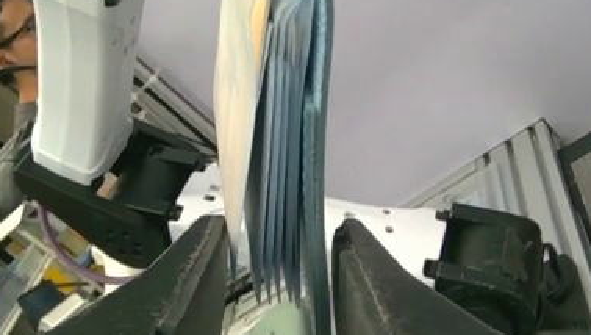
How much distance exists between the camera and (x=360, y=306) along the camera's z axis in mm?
97

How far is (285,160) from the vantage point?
0.136 metres

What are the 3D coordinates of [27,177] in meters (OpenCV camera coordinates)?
(-0.193, 0.007, 0.485)

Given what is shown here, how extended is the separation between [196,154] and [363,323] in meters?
0.438

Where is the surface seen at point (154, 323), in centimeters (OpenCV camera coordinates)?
(-1.8, 2.0, 8.7)

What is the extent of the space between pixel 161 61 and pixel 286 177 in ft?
2.144

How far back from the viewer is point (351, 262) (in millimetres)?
114

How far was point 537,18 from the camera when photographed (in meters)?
0.682

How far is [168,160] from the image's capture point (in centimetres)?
51.5

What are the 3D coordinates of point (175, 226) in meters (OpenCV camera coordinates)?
(-0.086, 0.042, 0.489)

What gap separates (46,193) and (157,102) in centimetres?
29.9

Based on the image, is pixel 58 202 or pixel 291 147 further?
pixel 58 202

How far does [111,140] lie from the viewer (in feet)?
1.537

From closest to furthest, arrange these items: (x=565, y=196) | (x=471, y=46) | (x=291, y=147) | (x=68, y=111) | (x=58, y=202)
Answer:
(x=291, y=147) < (x=68, y=111) < (x=58, y=202) < (x=565, y=196) < (x=471, y=46)

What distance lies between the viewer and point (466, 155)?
0.793 meters

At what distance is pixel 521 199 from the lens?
2.240ft

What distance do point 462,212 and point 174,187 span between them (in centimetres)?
20.9

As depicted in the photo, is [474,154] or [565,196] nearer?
[565,196]

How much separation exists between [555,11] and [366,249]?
0.631 m

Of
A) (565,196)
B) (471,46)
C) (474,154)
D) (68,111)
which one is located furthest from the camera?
(474,154)

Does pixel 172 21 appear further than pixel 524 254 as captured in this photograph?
Yes

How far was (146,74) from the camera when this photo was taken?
0.761 metres

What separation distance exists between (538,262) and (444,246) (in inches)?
2.58
